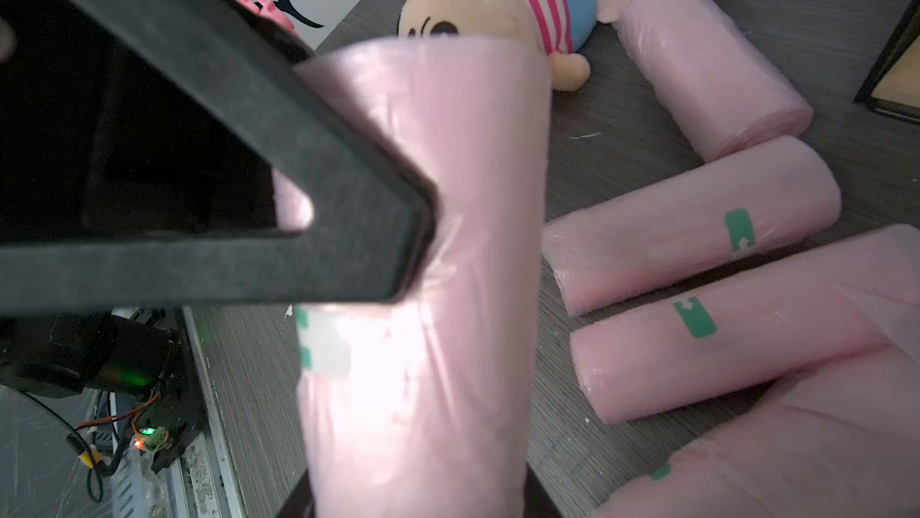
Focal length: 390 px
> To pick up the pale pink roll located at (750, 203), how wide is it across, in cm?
4.8
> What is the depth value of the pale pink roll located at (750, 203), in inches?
7.4
